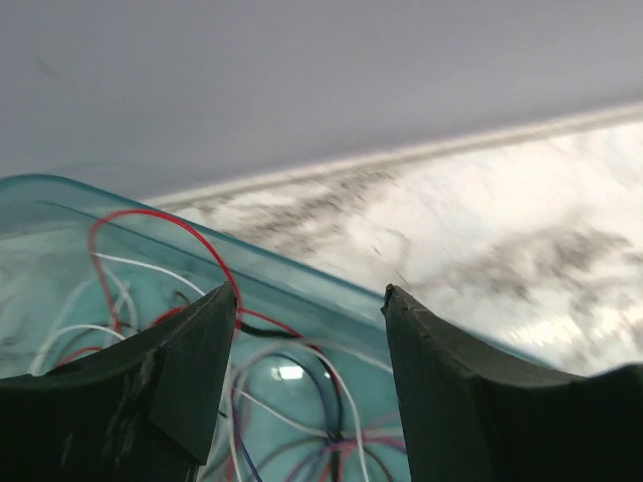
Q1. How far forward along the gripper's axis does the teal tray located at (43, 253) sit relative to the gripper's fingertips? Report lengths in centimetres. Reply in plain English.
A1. The forward offset of the teal tray located at (43, 253) from the gripper's fingertips along the gripper's pointing direction is 9.4 centimetres.

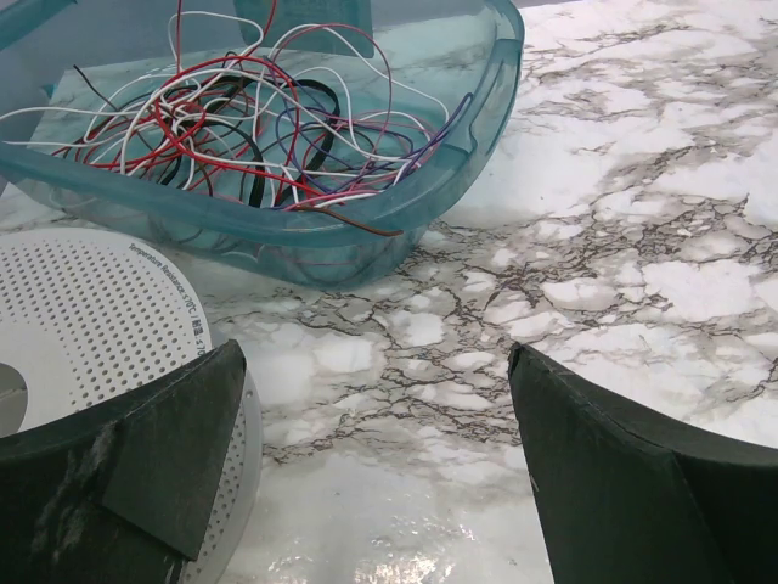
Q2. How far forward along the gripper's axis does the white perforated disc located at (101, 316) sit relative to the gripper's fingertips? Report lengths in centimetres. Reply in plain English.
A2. The forward offset of the white perforated disc located at (101, 316) from the gripper's fingertips along the gripper's pointing direction is 4.0 centimetres.

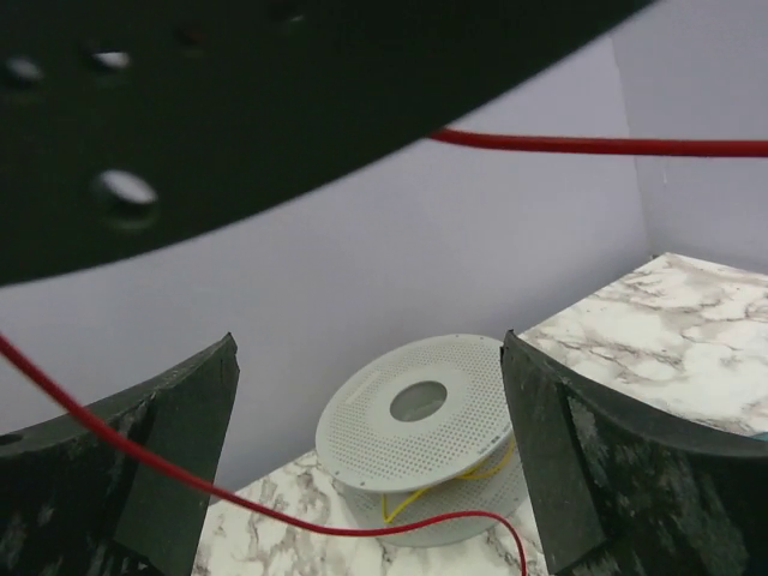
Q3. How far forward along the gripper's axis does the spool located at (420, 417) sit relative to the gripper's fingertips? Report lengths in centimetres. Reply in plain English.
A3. The forward offset of the spool located at (420, 417) from the gripper's fingertips along the gripper's pointing direction is 10.4 centimetres.

